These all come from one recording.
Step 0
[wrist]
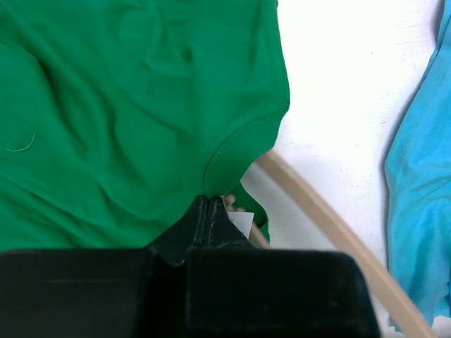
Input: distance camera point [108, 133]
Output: 10.6 inches
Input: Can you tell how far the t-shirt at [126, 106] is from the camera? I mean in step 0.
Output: 10.6 inches
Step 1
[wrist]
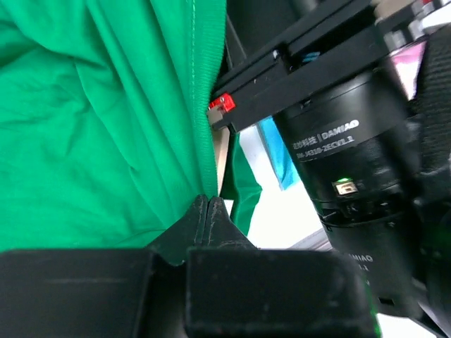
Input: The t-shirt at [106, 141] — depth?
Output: 10.5 inches
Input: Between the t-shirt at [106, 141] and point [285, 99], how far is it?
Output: 8.2 inches
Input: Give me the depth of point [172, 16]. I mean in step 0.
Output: 10.1 inches
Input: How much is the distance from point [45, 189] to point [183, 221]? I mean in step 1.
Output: 8.6 inches
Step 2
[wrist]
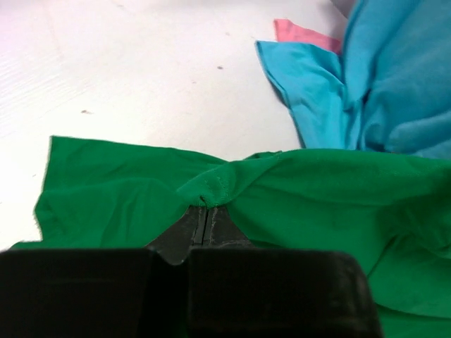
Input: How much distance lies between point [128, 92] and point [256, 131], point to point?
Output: 7.3 inches
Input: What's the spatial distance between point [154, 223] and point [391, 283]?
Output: 8.9 inches
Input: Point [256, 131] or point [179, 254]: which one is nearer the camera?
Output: point [179, 254]
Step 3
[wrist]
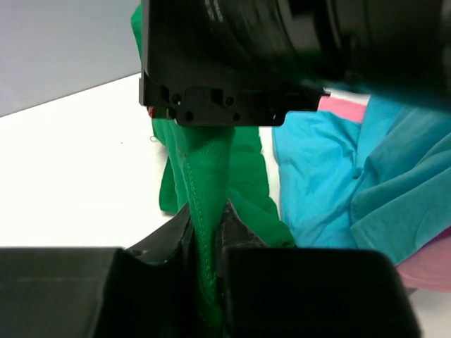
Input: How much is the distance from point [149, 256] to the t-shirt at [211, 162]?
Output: 2.4 inches
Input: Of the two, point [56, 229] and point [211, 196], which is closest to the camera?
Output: point [211, 196]
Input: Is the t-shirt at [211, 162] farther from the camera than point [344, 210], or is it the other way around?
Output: point [344, 210]
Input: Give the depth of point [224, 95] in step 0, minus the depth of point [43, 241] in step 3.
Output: -7.4 inches
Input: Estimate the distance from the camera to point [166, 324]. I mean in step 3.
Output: 2.5 inches
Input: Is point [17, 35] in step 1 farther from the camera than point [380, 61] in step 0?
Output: no
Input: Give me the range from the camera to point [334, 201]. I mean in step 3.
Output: 17.5 inches
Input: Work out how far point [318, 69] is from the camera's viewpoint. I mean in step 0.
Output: 10.4 inches
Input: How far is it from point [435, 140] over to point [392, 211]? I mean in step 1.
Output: 1.3 inches
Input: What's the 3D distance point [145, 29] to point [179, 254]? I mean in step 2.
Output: 15.6 inches
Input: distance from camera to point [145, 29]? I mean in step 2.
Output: 15.2 inches
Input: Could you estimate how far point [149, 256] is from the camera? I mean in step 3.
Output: 2.8 inches
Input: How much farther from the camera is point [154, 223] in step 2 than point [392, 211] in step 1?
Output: 6.6 inches
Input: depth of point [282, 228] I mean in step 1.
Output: 14.5 inches
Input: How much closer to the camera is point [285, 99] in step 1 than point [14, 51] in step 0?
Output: 5.9 inches
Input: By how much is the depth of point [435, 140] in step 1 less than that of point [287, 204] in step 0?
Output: 7.1 inches
